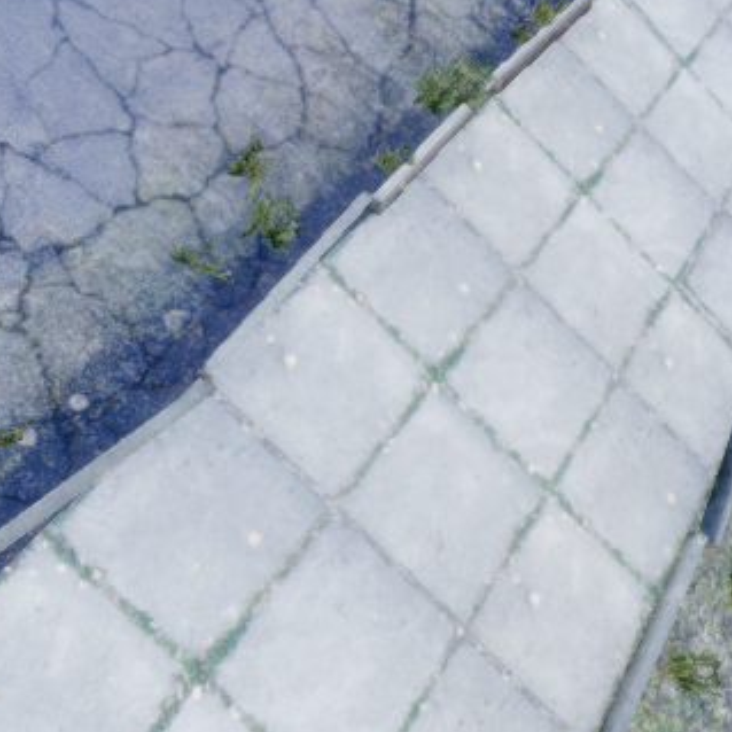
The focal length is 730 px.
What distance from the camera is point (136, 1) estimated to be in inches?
170

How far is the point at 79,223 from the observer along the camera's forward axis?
3935 millimetres

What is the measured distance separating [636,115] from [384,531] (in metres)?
3.97

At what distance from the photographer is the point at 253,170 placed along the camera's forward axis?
167 inches

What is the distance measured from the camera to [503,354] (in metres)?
4.75

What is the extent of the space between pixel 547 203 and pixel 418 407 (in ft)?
6.20

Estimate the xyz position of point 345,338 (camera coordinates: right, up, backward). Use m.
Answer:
(-0.11, 0.18, -4.36)

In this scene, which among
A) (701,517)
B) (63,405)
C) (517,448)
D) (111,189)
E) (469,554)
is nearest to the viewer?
(63,405)

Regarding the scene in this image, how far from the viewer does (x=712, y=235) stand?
5.67 m

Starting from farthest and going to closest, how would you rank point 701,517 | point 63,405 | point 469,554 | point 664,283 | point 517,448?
1. point 664,283
2. point 701,517
3. point 517,448
4. point 469,554
5. point 63,405

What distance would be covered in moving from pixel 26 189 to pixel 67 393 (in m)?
1.11

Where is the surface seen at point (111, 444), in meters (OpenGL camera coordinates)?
(-1.24, -0.36, -3.78)

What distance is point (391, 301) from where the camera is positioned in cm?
453

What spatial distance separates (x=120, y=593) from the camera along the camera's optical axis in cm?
367

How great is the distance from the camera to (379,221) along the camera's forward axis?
15.2ft

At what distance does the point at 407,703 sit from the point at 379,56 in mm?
3986

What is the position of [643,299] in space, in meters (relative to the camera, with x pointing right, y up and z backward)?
(2.07, 0.51, -5.31)

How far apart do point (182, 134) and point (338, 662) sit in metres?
3.02

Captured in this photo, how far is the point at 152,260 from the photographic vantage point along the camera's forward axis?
13.2 feet

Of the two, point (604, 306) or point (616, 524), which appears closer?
point (616, 524)

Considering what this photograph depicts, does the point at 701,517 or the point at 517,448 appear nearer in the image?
the point at 517,448

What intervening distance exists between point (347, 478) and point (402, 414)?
50cm

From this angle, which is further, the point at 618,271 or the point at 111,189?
the point at 618,271
